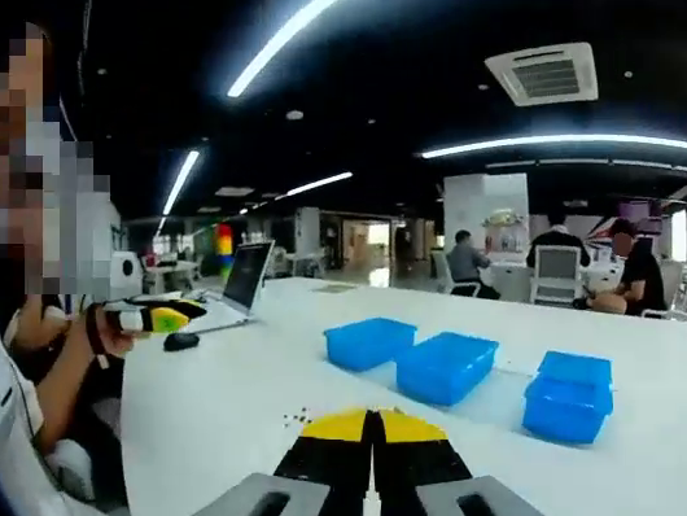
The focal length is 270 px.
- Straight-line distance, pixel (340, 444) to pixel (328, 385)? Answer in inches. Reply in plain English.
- About 14.9 inches, straight-line.
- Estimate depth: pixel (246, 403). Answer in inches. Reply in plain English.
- I'd estimate 14.0 inches.
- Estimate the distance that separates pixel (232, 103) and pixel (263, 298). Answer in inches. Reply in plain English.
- Just about 105.2 inches.
